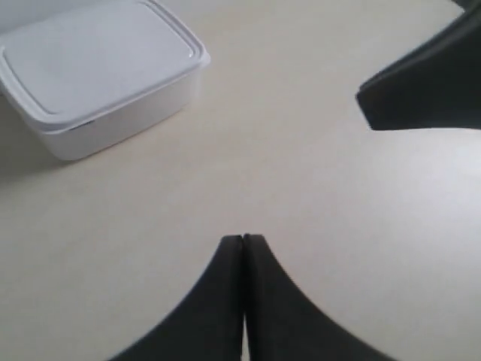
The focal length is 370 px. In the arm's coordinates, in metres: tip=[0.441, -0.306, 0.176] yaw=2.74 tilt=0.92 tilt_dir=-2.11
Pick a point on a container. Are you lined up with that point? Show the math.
Container: at (98, 71)
Going straight down, the gripper lands at: (192, 338)
Error right in the picture ~ -0.106 m
Error up in the picture ~ 0.216 m
Picture right, in the arm's axes = (cos(yaw), sin(yaw)) = (cos(2.74), sin(2.74)) = (-0.920, 0.391)
Picture up, in the arm's axes = (-sin(yaw), cos(yaw)) = (-0.391, -0.920)
Move = error right * picture right + error up * picture up = -0.106 * (-0.920, 0.391) + 0.216 * (-0.391, -0.920) = (0.013, -0.240) m
Goal = tip + move = (0.441, -0.306) + (0.013, -0.240) = (0.454, -0.546) m
Distance to move = sqrt(0.013**2 + (-0.240)**2) = 0.240 m
Lined up (within 0.02 m)? 0.240 >= 0.02, so no
